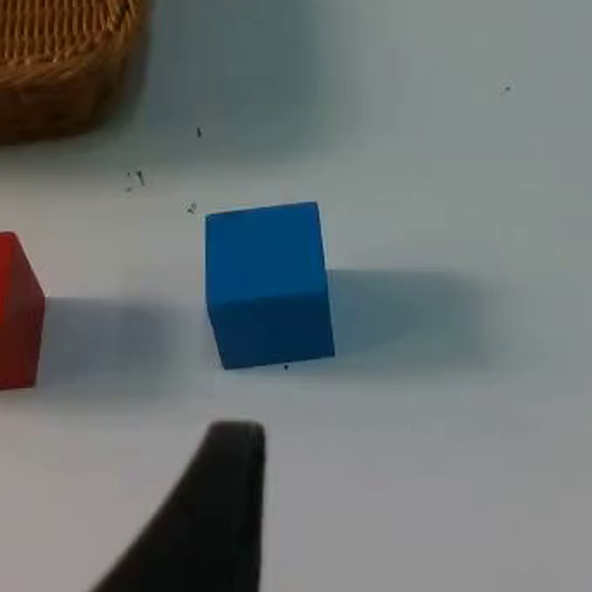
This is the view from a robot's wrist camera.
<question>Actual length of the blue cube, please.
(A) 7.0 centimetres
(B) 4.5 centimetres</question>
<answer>A</answer>
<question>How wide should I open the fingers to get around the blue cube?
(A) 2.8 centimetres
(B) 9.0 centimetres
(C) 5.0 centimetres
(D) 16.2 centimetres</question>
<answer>C</answer>
